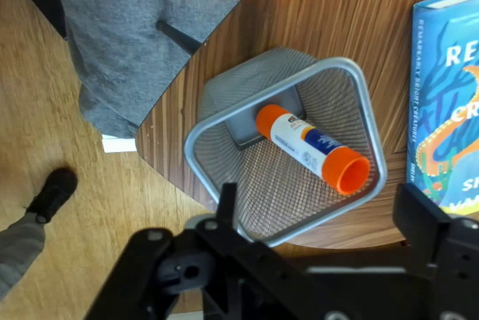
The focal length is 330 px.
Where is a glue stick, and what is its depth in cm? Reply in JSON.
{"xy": [299, 140], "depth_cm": 22.9}
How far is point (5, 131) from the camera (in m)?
1.257
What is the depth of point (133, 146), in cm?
94.2
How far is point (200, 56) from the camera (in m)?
0.248
